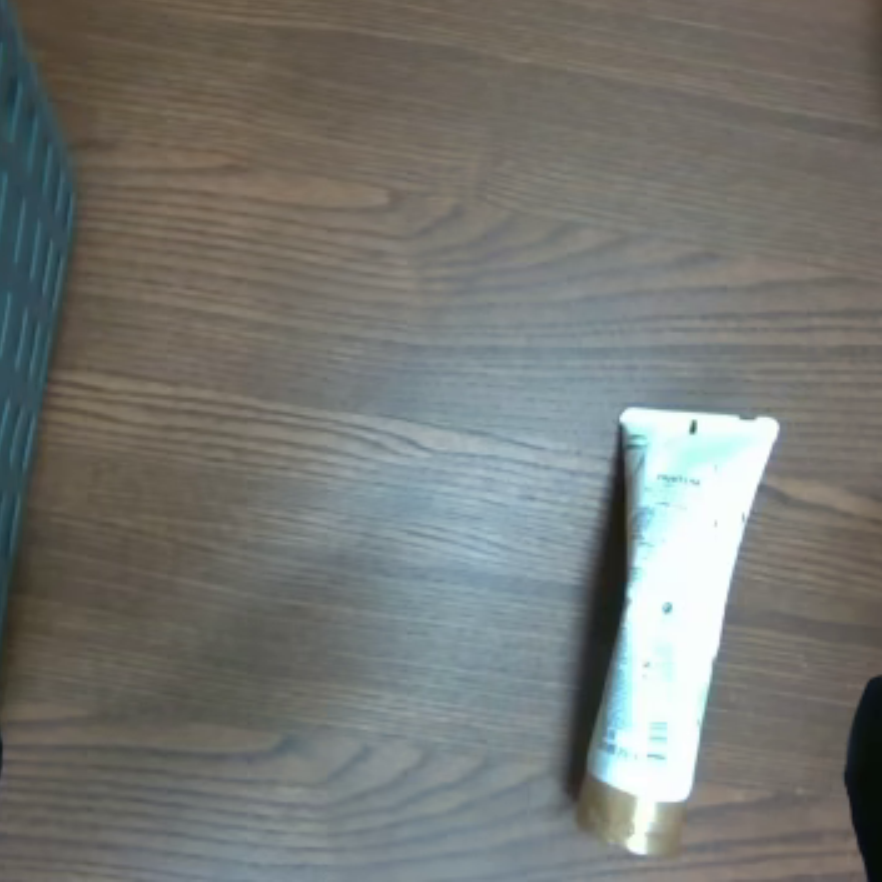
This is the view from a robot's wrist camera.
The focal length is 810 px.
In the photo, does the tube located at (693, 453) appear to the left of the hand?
nope
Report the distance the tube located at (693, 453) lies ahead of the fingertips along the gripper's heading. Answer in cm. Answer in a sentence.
The axial distance from the jaws to the tube located at (693, 453) is 28.5 centimetres.
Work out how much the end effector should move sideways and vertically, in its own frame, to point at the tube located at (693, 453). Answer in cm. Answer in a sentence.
The sideways and vertical offset from the gripper's axis to the tube located at (693, 453) is 13.9 centimetres to the right and 11.2 centimetres down.
